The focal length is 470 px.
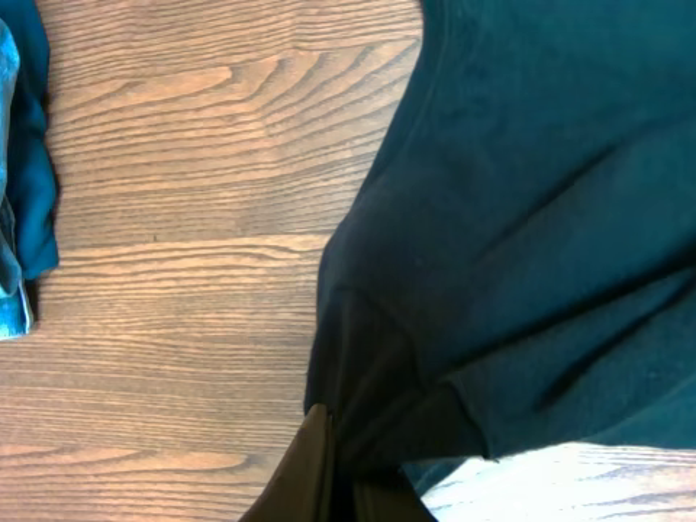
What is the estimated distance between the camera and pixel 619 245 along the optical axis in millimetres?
268

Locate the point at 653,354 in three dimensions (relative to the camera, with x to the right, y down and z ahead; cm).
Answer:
(16.9, 5.2, 26.0)

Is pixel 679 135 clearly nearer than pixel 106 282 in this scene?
Yes

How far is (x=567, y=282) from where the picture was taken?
0.272 meters

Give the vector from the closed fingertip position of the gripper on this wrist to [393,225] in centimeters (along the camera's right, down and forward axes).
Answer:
(3.0, -5.6, 20.0)

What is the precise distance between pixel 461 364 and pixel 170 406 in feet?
0.735

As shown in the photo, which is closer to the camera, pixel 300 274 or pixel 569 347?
pixel 569 347

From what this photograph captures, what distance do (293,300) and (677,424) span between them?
0.252 metres

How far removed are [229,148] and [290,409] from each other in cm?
19.3

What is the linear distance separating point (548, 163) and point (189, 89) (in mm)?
252

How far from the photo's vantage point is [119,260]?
36.0 centimetres

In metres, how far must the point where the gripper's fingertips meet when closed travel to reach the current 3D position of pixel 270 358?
0.254

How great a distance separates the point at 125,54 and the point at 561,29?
30.3 centimetres

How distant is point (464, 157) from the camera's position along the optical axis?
0.967 feet

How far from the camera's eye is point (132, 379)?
1.194 ft

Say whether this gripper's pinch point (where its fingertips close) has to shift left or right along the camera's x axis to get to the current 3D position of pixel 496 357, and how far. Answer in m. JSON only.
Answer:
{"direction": "right", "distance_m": 0.089}

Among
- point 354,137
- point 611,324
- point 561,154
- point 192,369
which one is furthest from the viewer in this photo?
point 192,369

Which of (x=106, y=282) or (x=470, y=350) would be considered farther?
(x=106, y=282)

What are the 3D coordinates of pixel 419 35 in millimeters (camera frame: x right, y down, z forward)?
(47, -147, 306)

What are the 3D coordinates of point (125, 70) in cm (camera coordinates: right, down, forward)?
(-16.7, -14.2, 34.9)

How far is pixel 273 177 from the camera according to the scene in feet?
1.088

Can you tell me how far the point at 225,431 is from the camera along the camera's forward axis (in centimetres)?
35.1

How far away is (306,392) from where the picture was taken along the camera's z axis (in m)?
0.332

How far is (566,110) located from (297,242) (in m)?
0.191

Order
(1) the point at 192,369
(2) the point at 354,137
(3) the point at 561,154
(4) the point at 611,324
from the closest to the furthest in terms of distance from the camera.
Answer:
(4) the point at 611,324 → (3) the point at 561,154 → (2) the point at 354,137 → (1) the point at 192,369

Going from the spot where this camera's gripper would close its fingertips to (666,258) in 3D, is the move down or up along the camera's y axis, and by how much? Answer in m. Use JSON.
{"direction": "up", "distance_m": 0.035}

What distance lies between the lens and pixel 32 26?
348 millimetres
